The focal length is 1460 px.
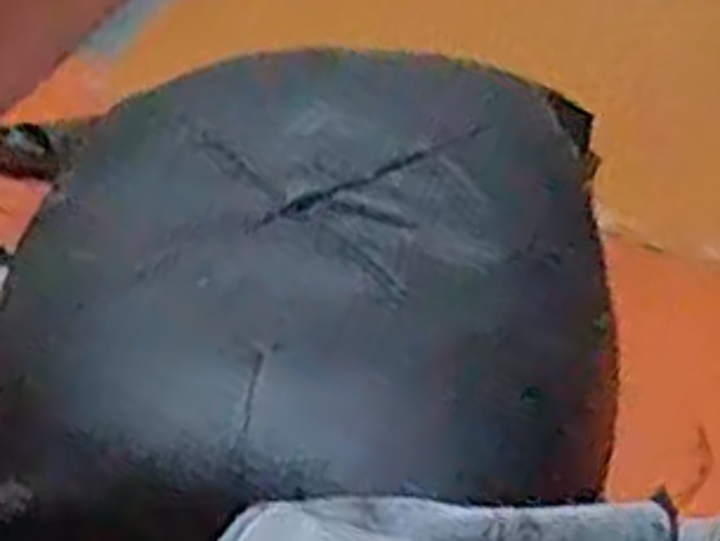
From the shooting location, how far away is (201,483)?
0.832 metres

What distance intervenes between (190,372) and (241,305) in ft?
0.165

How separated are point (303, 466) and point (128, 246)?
8.47 inches

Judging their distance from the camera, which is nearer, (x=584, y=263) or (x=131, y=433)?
(x=131, y=433)

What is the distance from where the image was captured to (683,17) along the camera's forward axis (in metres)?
1.288

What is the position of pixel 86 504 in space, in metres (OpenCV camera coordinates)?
(-0.158, 0.135, 0.852)

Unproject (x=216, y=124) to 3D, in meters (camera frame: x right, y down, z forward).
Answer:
(-0.097, -0.099, 0.993)

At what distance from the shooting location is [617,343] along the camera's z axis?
100.2cm

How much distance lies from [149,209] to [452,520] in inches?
12.88

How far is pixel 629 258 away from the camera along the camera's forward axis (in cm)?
106.9

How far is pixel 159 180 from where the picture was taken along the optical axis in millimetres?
966

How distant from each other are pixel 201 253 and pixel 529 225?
209mm

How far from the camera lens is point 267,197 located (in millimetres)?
933

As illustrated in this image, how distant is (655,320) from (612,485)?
0.154 meters

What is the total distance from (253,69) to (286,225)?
0.163 meters

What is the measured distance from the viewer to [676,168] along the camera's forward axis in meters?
1.138

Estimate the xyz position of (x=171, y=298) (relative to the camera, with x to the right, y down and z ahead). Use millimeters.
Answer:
(-115, 17, 898)

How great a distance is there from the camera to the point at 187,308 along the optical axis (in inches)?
35.00

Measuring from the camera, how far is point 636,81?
1215mm

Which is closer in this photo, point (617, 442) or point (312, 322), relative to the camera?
point (312, 322)

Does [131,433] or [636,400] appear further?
[636,400]
